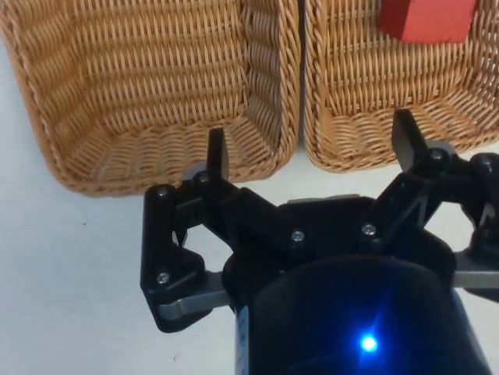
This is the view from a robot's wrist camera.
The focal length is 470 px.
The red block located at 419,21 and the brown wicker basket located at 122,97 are 24.2 centimeters apart.
